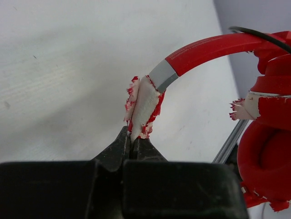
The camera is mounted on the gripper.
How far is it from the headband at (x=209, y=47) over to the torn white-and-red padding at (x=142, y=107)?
52 mm.
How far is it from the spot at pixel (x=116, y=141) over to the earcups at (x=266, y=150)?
119 mm.
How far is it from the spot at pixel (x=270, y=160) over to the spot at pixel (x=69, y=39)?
268 mm.
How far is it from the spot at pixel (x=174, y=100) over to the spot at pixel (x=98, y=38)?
203 mm.
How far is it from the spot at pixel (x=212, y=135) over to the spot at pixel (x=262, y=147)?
373 mm.
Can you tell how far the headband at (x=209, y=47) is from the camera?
101 mm.
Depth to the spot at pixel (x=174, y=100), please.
394 mm.
